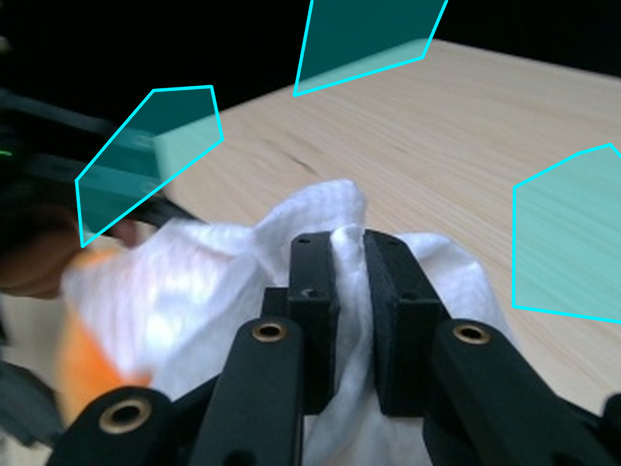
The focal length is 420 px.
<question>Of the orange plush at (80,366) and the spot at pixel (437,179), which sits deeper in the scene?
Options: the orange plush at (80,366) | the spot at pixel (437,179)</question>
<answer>the spot at pixel (437,179)</answer>
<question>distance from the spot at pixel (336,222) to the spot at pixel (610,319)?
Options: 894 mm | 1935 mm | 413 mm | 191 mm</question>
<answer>191 mm</answer>
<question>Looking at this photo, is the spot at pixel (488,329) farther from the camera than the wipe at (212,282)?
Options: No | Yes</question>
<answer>No</answer>
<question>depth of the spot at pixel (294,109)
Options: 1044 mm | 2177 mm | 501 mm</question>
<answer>501 mm</answer>
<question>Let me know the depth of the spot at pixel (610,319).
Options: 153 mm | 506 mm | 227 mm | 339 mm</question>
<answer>227 mm</answer>
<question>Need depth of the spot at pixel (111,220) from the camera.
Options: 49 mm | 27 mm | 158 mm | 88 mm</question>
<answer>158 mm</answer>
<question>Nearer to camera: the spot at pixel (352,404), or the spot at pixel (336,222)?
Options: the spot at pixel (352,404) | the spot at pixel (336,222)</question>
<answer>the spot at pixel (352,404)</answer>
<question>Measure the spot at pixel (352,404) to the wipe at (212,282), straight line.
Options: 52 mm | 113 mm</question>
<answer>52 mm</answer>
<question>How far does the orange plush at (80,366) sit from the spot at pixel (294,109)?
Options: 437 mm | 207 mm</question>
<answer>437 mm</answer>
